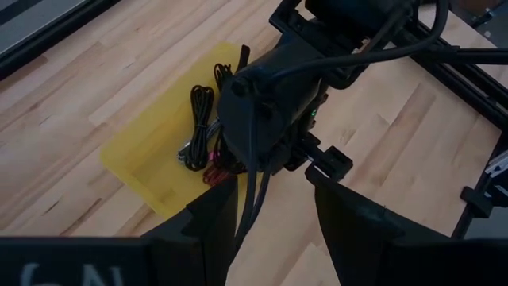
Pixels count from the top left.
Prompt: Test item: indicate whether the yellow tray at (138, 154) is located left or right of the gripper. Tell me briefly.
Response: From the hand's current position, the yellow tray at (138, 154) is to the left.

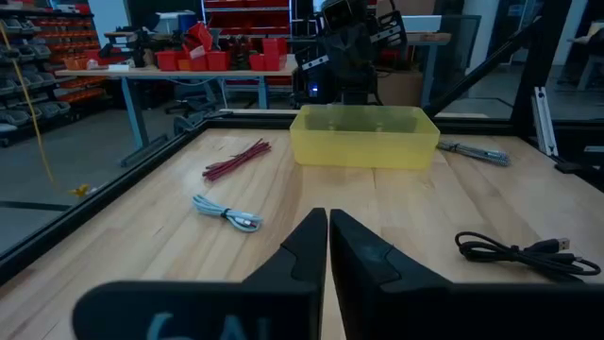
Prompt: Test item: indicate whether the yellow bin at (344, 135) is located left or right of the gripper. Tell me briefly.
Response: From the hand's current position, the yellow bin at (344, 135) is to the right.

